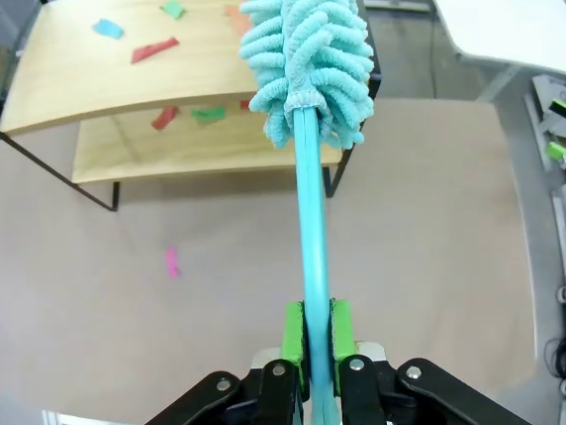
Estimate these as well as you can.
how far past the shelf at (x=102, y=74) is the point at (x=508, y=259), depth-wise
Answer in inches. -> 11.6 inches.
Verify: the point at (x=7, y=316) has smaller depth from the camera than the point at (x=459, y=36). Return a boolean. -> True
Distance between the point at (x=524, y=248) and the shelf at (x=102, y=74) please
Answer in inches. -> 30.0 inches.
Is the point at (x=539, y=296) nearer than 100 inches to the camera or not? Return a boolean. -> True
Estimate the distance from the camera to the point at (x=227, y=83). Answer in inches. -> 12.0 inches.
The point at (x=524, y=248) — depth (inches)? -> 24.1 inches.
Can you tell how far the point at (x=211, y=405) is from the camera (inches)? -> 3.5 inches.
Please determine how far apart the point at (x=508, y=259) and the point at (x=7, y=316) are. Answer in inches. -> 40.4 inches.
